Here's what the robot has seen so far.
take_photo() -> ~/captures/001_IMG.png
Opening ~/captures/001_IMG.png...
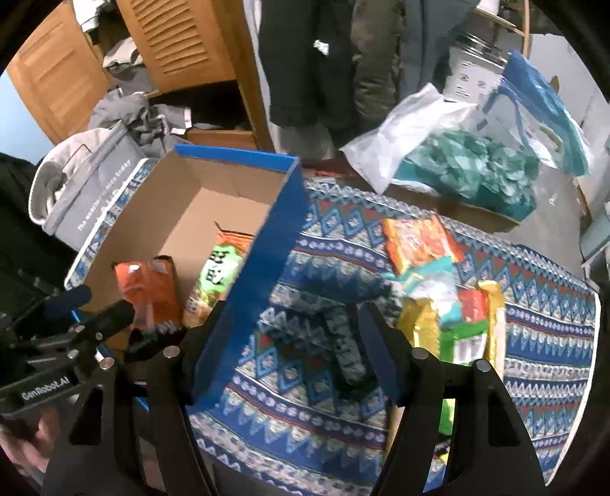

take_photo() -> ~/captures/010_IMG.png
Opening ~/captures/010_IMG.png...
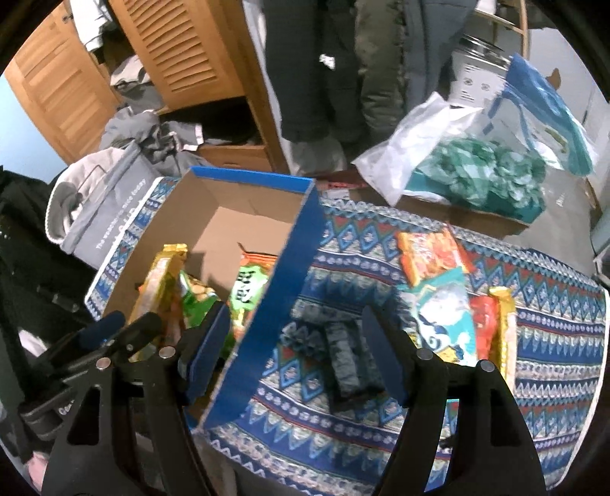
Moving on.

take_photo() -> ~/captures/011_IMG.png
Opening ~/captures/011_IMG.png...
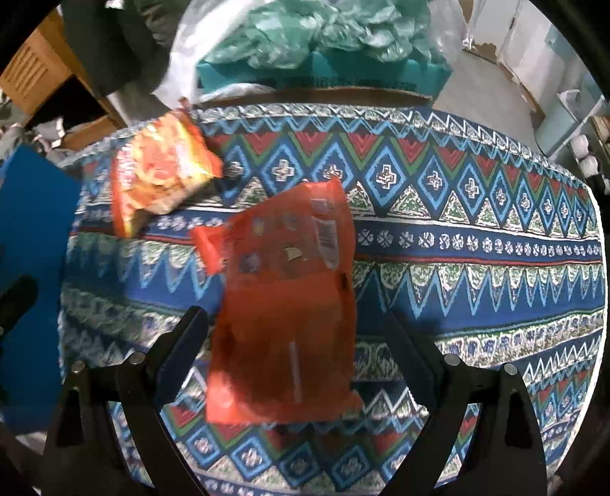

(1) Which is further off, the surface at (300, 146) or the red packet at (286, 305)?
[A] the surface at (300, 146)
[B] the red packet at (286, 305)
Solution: A
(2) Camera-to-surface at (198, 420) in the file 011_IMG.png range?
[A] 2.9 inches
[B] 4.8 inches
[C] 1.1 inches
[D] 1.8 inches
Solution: B
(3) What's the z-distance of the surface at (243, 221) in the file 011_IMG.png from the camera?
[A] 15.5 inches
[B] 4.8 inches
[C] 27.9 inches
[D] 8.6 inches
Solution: B
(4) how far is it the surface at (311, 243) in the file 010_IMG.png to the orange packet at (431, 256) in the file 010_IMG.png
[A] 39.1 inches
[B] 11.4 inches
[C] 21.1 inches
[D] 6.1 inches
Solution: D
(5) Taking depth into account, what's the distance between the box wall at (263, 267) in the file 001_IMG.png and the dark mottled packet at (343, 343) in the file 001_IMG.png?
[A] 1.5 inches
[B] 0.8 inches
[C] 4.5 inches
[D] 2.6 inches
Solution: C
